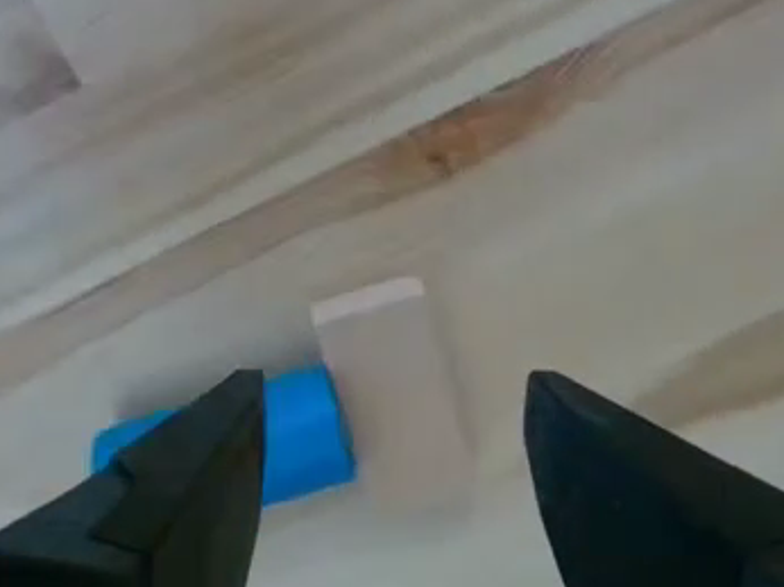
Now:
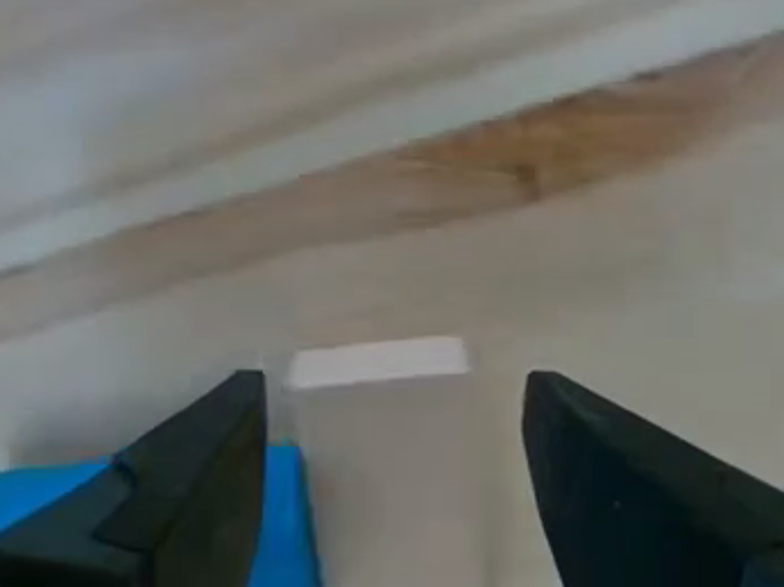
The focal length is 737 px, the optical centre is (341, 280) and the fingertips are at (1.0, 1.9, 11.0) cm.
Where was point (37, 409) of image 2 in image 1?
[137, 376]
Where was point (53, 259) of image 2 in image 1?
[134, 270]
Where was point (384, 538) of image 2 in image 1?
[392, 419]
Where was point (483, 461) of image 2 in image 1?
[450, 356]
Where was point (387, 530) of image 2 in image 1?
[393, 413]
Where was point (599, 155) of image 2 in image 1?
[487, 139]
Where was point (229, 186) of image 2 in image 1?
[248, 200]
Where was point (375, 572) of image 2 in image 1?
[390, 444]
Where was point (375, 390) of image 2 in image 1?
[369, 317]
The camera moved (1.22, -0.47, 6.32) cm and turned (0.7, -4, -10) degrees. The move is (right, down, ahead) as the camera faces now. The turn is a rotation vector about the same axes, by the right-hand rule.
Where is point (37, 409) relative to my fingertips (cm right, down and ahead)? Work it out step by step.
Match in image 1: (137, 376)
Lens distortion: small
With the camera's turn undone = (137, 376) rotated by (-0.7, 4, 10) degrees = (177, 351)
Parallax in x = 177 − 37 = 140 px
Pixels from centre = 177 − 341 = -164 px
Depth = (focal length × move right − pixels from centre × move ahead) / parallax = (737 × 1.22 − (-164) × 6.32) / 140 = (899.14 − (-1036.48)) / 140 = 1935.62 / 140 = 13.8 cm
Right of the camera = (x − centre x) × depth / focal length = (37 − 341) × 13.8 / 737 = -5.7 cm
Down from the camera = (y − centre y) × depth / focal length = (409 − 280) × 13.8 / 737 = 2.4 cm
Offset = (right, down, depth) − fingertips = (-5.7, 2.4, 13.8) − (1.0, 1.9, 11.0) = (-6.7, 0.5, 2.8) cm
Would the fingertips close on that exact spot? no
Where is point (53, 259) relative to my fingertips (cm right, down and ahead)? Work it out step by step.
Match in image 1: (134, 270)
Lens distortion: small
With the camera's turn undone = (134, 270) rotated by (-0.7, 4, 10) degrees = (192, 248)
Parallax in x = 192 − 53 = 139 px
Pixels from centre = 192 − 341 = -149 px
Depth = (focal length × move right − pixels from centre × move ahead) / parallax = (737 × 1.22 − (-149) × 6.32) / 139 = (899.14 − (-941.68)) / 139 = 1840.82 / 139 = 13.2 cm
Right of the camera = (x − centre x) × depth / focal length = (53 − 341) × 13.2 / 737 = -5.2 cm
Down from the camera = (y − centre y) × depth / focal length = (259 − 280) × 13.2 / 737 = -0.4 cm
Offset = (right, down, depth) − fingertips = (-5.2, -0.4, 13.2) − (1.0, 1.9, 11.0) = (-6.2, -2.3, 2.2) cm
Would the fingertips close on that exact spot? no
